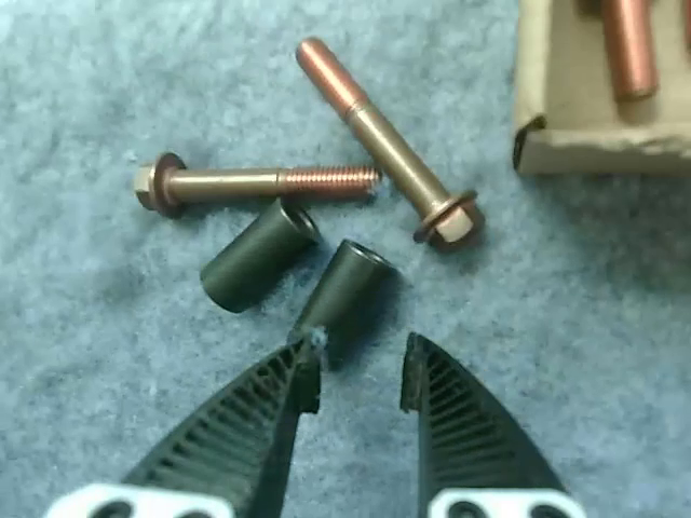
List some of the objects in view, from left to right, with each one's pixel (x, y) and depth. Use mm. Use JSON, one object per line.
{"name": "copper flange bolt", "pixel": [165, 186], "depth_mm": 149}
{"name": "copper flange bolt", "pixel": [447, 219], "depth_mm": 124}
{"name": "cardboard box", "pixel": [567, 118], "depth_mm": 127}
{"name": "copper flange bolt", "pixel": [627, 31], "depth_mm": 113}

